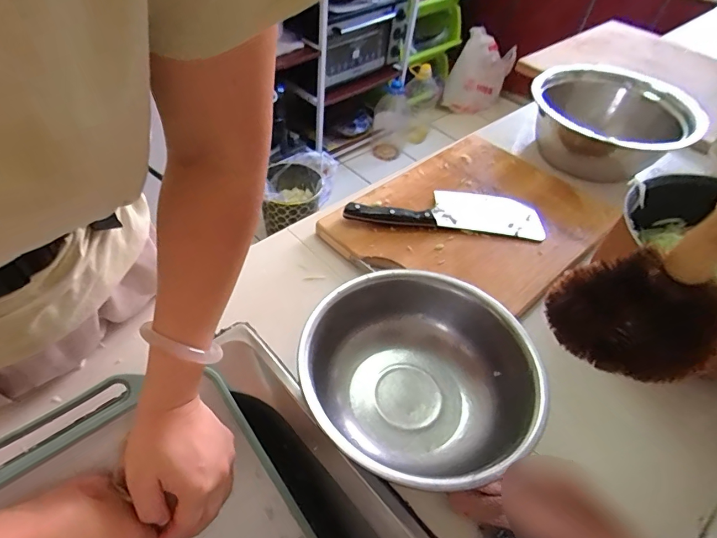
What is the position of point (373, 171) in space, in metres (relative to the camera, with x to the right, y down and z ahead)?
(0.061, -0.465, 2.119)

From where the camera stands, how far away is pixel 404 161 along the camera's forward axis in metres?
2.154

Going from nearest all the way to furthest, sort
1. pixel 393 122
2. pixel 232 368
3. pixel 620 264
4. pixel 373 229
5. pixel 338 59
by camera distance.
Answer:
pixel 620 264 → pixel 232 368 → pixel 373 229 → pixel 338 59 → pixel 393 122

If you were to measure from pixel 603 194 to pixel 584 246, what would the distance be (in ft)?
0.549

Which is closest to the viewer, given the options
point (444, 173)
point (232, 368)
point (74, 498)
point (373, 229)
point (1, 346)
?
point (74, 498)

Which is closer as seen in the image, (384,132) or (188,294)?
(188,294)

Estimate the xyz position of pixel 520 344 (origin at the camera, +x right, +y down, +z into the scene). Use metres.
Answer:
(0.160, 0.077, 0.443)

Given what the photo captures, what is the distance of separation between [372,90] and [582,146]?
1.502 metres

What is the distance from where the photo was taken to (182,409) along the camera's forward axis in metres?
0.337

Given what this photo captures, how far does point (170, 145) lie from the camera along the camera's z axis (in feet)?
1.015

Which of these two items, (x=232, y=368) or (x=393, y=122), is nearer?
(x=232, y=368)

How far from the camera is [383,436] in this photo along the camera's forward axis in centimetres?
43.0

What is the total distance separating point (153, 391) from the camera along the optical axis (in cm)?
32.5

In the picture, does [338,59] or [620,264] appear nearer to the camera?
[620,264]

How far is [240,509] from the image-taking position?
0.419m

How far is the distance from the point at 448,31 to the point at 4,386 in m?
2.519

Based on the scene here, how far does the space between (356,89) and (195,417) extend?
2.021m

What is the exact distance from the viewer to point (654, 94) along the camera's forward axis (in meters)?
0.839

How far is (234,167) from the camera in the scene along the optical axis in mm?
295

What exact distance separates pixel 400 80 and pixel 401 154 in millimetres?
326

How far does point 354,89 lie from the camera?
211.3 centimetres

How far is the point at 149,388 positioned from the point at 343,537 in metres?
0.315

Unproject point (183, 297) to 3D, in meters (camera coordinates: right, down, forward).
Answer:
(-0.142, 0.023, 0.332)
